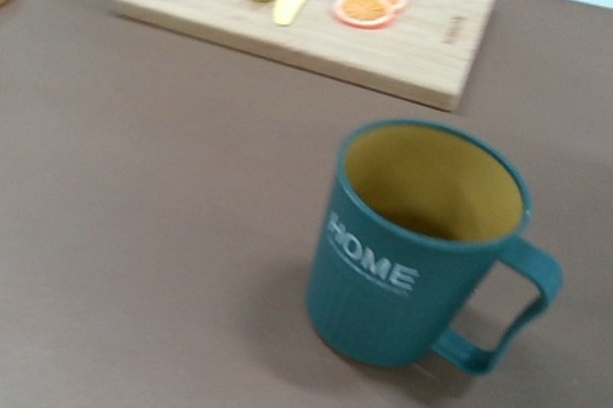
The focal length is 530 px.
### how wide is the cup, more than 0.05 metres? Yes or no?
yes

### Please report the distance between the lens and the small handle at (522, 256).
about 0.210 metres

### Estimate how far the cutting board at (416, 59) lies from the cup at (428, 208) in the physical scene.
about 0.251 metres

